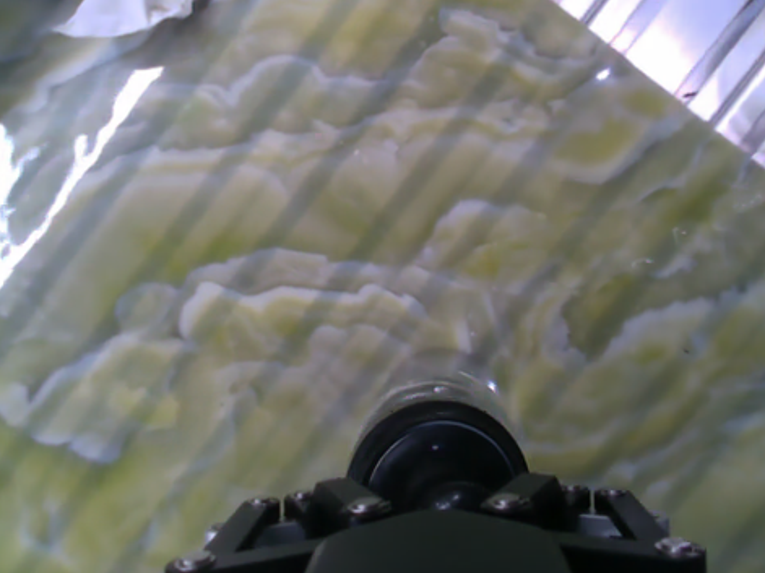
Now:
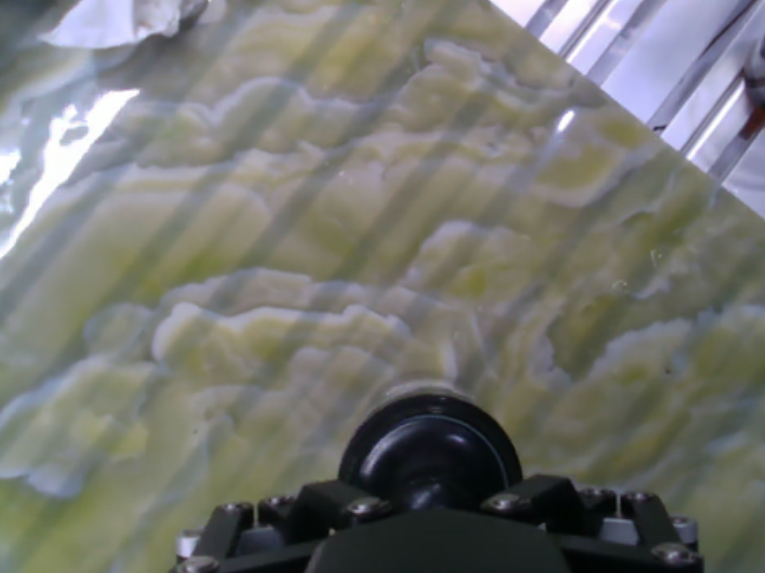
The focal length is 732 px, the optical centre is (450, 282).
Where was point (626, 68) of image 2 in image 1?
[654, 32]
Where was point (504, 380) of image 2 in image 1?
[518, 359]
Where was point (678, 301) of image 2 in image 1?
[700, 279]
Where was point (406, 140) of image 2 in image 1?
[421, 117]
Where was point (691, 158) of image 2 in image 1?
[720, 129]
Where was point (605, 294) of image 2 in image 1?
[623, 273]
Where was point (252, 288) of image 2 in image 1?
[271, 268]
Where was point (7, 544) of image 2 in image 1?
[57, 504]
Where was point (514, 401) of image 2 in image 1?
[527, 379]
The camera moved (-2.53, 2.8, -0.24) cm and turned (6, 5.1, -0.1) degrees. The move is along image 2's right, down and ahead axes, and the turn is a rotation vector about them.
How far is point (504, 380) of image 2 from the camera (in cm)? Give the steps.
Match in image 1: (518, 359)
Lens distortion: small
Without the rotation = (518, 359) rotated by (-6, -5.1, 0.1) degrees = (453, 437)
Shift in y = 437 - 380 = 57 px
Pixels from centre = 437 - 282 = 155 px
Depth = (focal length * move down - pixels from centre * move ahead) / shift = (732 * 2.8 - 155 * (-0.24)) / 57 = (2049.6 - (-37.2)) / 57 = 2086.8 / 57 = 36.6 cm
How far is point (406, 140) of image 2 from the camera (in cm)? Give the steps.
Match in image 1: (421, 117)
Lens distortion: small
Without the rotation = (421, 117) rotated by (-6, -5.1, 0.1) degrees = (357, 195)
Shift in y = 195 - 140 = 55 px
Pixels from centre = 195 - 282 = -87 px
Depth = (focal length * move down - pixels from centre * move ahead) / shift = (732 * 2.8 - (-87) * (-0.24)) / 55 = (2049.6 - 20.88) / 55 = 2028.72 / 55 = 36.9 cm
